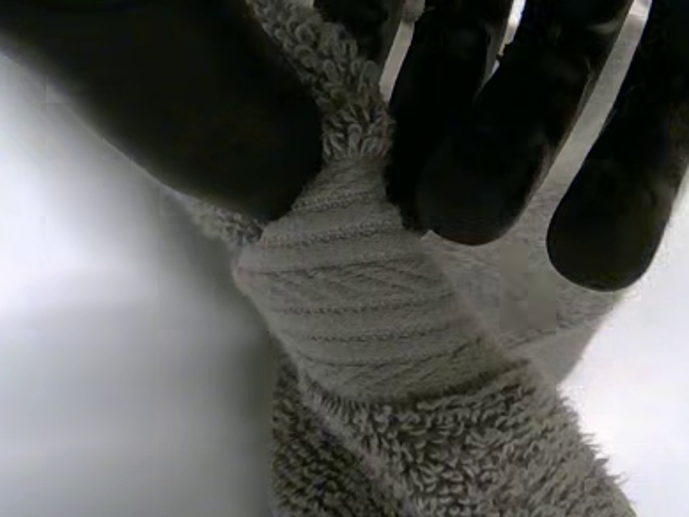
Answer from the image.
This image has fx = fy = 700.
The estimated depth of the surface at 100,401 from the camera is 7 inches.
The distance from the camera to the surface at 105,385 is 7 inches.
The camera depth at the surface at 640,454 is 11 inches.
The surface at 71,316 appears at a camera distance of 8 inches.
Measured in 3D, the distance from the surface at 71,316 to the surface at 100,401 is 1 inch.
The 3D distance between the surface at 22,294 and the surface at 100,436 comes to 2 inches.
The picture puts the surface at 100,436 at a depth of 7 inches.
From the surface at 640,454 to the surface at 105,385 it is 8 inches.
